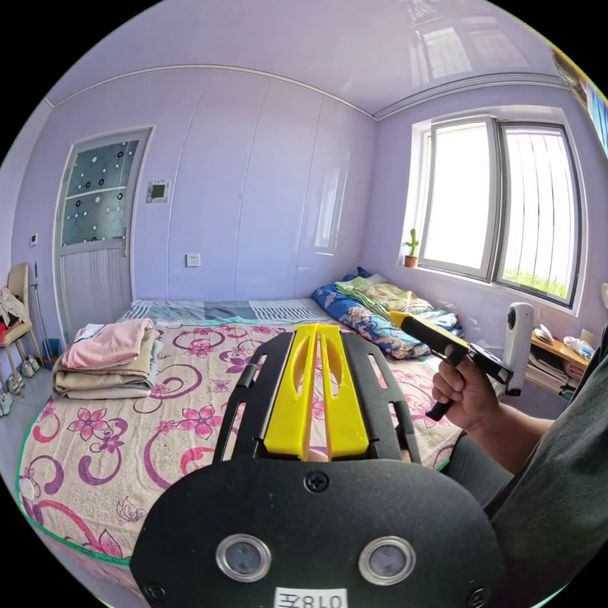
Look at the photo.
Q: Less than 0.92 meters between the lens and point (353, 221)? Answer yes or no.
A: No
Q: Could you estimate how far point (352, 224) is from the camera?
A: 2.16 meters
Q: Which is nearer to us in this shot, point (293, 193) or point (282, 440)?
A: Point (282, 440)
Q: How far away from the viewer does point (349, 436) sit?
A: 0.06 meters
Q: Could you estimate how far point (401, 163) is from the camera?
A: 1.72 meters
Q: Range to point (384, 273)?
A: 1.98 meters
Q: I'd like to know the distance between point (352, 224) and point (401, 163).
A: 0.87 meters
